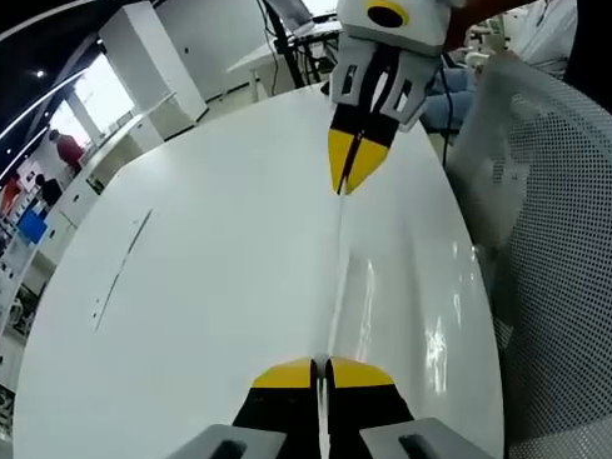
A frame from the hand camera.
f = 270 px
Question: What is the distance between the camera and pixel (494, 327)?
Answer: 18.8 cm.

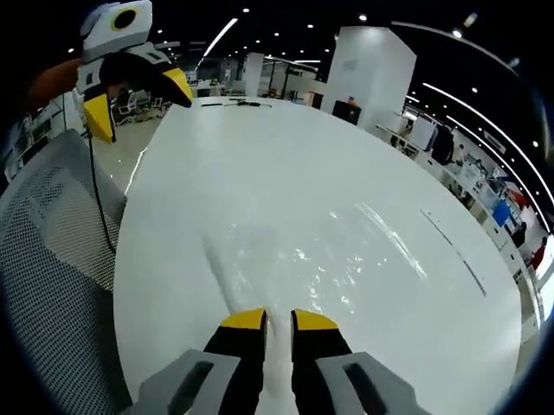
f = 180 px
Question: What is the distance between the camera and the bag located at (320, 260)?
Answer: 19.9 cm.

